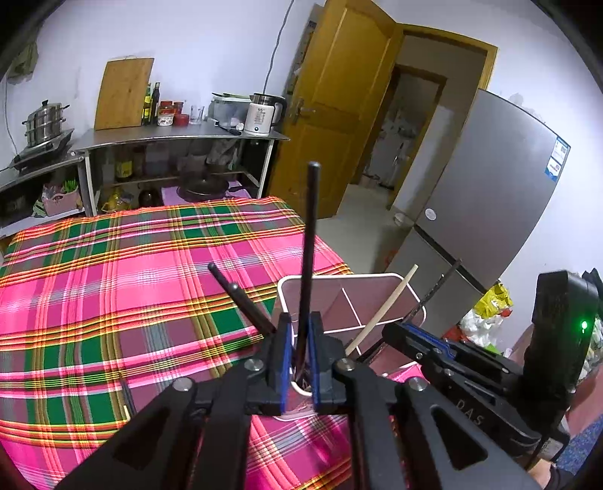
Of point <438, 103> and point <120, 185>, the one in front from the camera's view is point <120, 185>.
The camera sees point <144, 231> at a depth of 37.4 cm.
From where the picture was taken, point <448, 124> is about 187.1 cm away.
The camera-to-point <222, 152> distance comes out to 133.7 cm.
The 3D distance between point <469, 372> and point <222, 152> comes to 157.0 cm.
